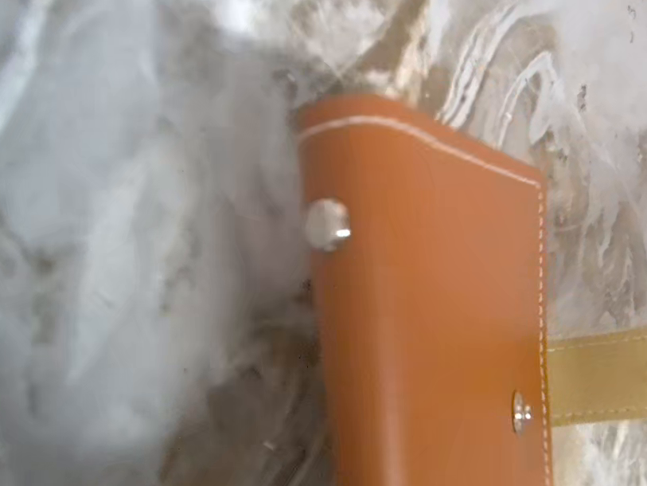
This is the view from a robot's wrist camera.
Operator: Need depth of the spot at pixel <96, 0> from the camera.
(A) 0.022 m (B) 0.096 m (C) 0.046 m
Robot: B
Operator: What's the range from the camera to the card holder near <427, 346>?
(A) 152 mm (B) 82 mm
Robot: B
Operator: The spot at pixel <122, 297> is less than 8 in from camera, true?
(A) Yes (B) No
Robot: A
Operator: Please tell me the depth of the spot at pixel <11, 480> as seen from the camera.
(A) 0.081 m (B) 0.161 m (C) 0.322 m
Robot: A
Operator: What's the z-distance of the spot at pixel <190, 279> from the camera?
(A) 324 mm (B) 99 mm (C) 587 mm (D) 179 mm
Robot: B
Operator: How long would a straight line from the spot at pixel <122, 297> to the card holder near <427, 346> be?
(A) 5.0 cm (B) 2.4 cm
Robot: A
